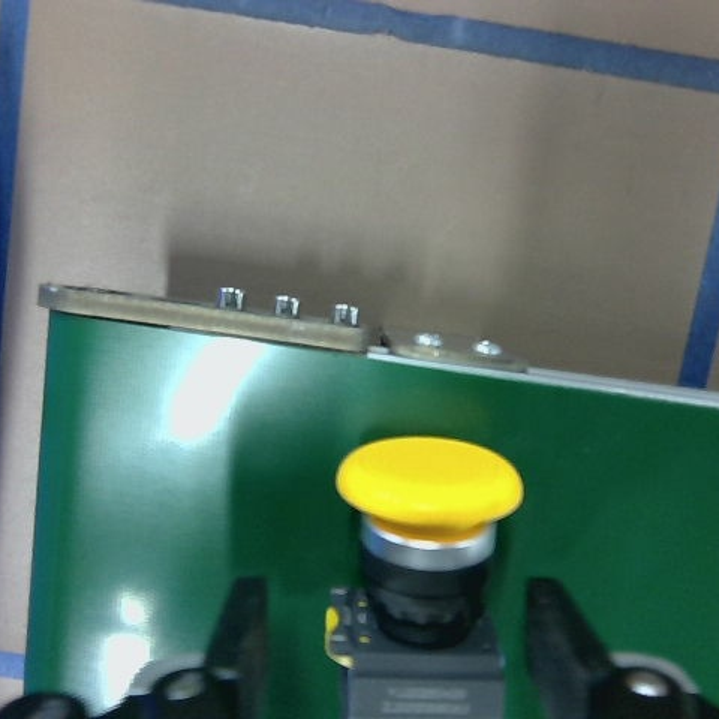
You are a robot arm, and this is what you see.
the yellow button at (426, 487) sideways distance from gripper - 0.5 centimeters to the right
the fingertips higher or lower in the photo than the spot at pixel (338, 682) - Higher
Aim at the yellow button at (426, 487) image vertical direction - Up
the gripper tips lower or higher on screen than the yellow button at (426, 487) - Lower
